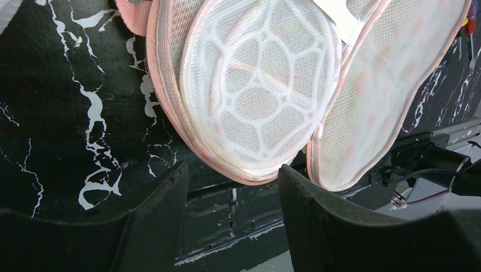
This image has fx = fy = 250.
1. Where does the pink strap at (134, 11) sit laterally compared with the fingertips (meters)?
0.055 to the left
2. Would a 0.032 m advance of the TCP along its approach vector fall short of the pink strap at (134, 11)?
yes
